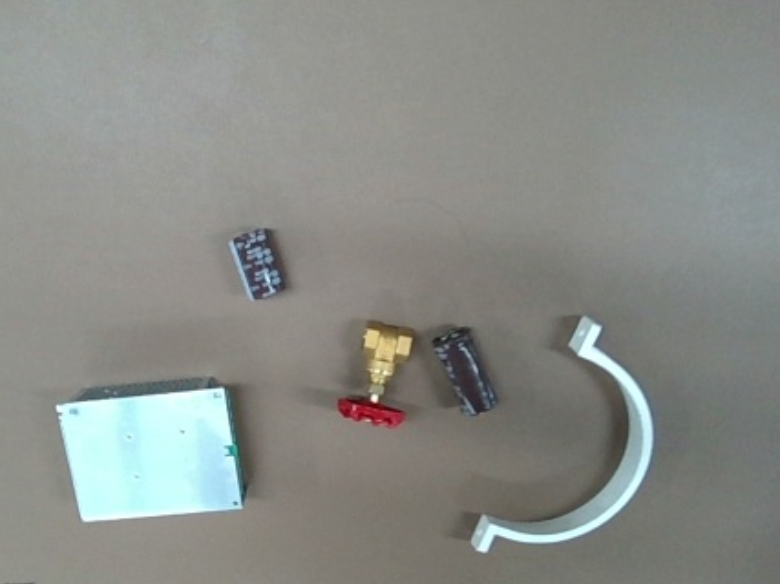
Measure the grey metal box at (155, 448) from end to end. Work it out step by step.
True size: about 13.1 cm
Edge pixels: (68, 456), (236, 442)
Size in pixels = sqrt((236 - 68)^2 + (456 - 442)^2) = 169 px
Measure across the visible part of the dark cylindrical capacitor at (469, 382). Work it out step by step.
True size: about 6.4 cm
Edge pixels: (449, 331), (481, 411)
Size in pixels = sqrt((481 - 449)^2 + (411 - 331)^2) = 86 px
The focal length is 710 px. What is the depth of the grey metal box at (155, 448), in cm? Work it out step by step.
Distance = focal length * true size / size in pixels = 710 * 13.1 / 169 = 55.0 cm
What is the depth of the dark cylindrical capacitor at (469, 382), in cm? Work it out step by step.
Distance = focal length * true size / size in pixels = 710 * 6.4 / 86 = 52.8 cm
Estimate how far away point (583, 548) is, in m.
0.579
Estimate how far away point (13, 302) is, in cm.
55.1
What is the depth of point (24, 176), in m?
0.525
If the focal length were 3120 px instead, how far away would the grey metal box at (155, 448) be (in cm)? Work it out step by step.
Distance = focal length * true size / size in pixels = 3120 * 13.1 / 169 = 241.8 cm
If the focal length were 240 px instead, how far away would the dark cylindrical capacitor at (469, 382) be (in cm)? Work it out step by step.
Distance = focal length * true size / size in pixels = 240 * 6.4 / 86 = 17.9 cm
